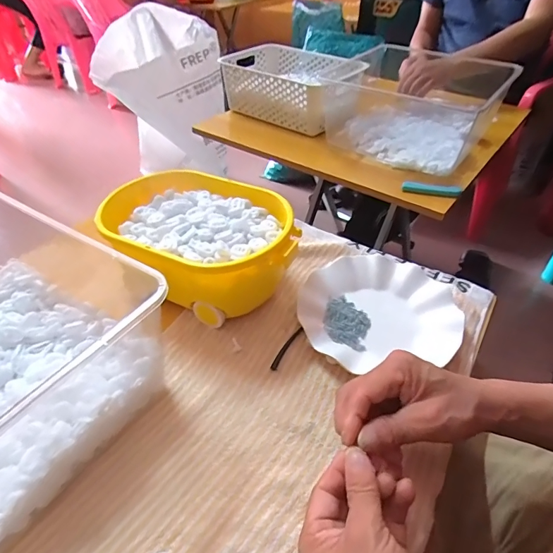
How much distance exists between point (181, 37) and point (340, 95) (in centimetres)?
73.5

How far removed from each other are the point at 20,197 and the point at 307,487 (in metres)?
1.962

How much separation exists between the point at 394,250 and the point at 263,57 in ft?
2.370

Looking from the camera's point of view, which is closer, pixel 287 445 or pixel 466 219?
pixel 287 445

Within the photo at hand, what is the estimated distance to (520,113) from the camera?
102.3 centimetres

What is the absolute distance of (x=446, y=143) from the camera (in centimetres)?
82.5

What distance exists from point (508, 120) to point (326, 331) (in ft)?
2.865

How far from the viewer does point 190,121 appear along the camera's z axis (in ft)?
4.453

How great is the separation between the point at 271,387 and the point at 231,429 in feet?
0.196

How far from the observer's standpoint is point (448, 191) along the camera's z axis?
0.705m

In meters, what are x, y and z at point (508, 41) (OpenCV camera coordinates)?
(0.606, -0.614, 1.045)

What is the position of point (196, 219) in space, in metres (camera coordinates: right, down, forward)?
(-0.096, -0.068, 0.479)

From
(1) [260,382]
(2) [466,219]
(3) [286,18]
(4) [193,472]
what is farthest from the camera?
(3) [286,18]

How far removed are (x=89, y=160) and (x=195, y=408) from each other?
6.865 ft

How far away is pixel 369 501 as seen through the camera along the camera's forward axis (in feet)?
0.869

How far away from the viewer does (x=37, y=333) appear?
0.411 meters

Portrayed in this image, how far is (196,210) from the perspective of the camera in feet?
1.626

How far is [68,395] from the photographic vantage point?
336 mm

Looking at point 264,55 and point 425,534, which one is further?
point 264,55

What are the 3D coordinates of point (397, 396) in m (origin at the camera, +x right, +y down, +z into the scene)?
(0.092, 0.091, 0.303)

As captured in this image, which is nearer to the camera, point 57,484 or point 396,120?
point 57,484

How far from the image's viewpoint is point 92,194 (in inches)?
74.28

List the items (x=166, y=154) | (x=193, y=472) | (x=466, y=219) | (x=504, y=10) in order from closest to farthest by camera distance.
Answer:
(x=193, y=472)
(x=504, y=10)
(x=166, y=154)
(x=466, y=219)
